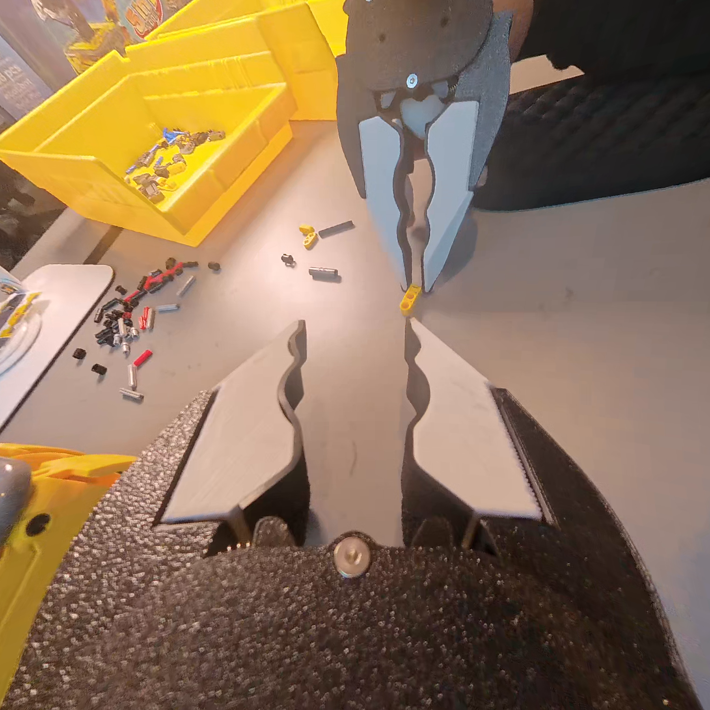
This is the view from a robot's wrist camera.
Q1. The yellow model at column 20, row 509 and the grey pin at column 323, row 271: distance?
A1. 20.7 cm

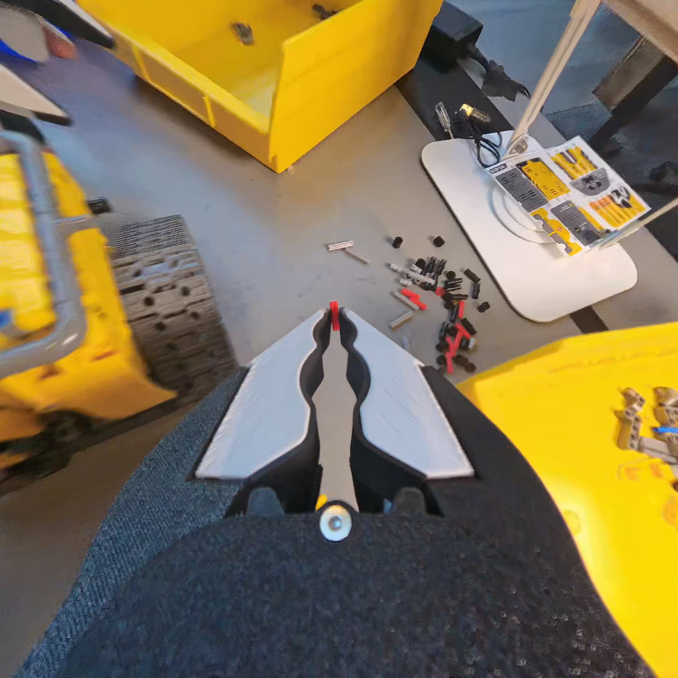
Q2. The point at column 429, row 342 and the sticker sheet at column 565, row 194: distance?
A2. 24.9 cm

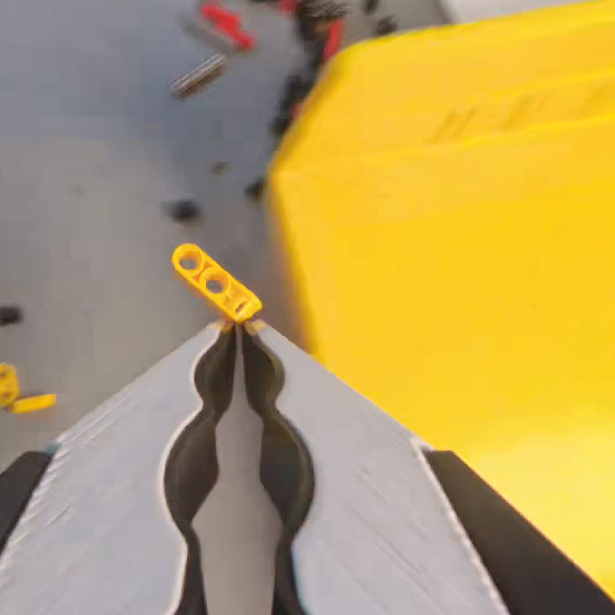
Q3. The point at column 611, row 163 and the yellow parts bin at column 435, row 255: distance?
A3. 7.3 cm

